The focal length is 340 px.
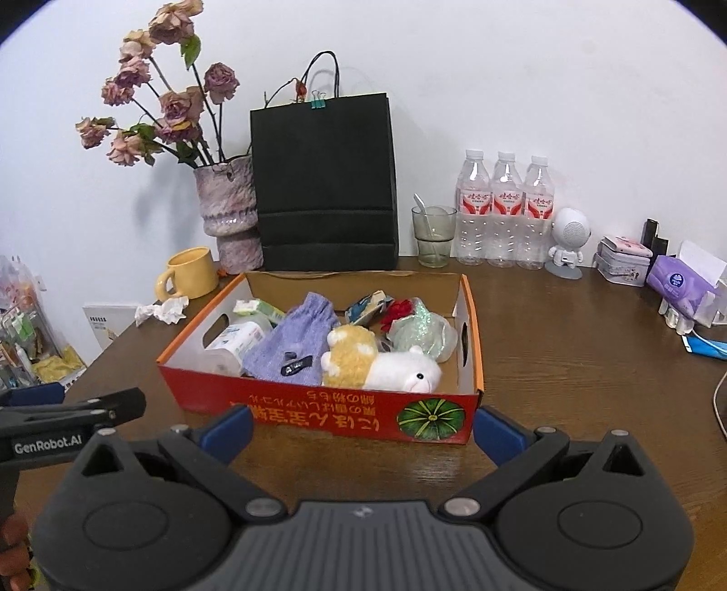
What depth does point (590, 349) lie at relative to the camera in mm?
398

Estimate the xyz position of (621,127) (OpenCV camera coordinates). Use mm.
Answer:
(524, -406, 444)

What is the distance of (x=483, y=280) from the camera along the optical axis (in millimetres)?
585

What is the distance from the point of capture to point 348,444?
1.022 feet

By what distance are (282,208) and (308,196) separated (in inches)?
2.22

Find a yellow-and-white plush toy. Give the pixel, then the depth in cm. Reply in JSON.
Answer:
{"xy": [376, 363], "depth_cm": 32.9}

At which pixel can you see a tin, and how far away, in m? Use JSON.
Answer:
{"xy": [623, 261], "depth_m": 0.528}

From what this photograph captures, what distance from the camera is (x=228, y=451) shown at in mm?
104

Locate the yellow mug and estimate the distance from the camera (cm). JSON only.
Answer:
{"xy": [188, 272], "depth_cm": 57.7}

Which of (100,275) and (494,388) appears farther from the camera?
(100,275)

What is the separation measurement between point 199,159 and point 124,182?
1.201 ft

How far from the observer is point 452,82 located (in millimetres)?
492

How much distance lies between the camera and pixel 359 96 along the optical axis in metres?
0.45

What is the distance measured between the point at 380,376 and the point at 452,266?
0.39m

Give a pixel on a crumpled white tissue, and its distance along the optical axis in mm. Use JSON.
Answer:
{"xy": [161, 310], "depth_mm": 543}

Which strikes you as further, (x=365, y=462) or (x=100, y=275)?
(x=100, y=275)

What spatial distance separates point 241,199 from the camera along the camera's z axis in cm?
59.4

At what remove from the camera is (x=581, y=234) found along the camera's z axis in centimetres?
53.3

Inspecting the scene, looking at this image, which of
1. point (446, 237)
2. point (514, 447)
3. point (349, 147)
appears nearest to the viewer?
point (514, 447)

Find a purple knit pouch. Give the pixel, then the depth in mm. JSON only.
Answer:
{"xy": [291, 345], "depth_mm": 403}

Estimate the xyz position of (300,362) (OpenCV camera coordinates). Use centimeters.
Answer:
(-7.3, 4.0, 38.1)

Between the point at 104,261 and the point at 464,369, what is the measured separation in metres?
1.16

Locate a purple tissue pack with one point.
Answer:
(677, 283)
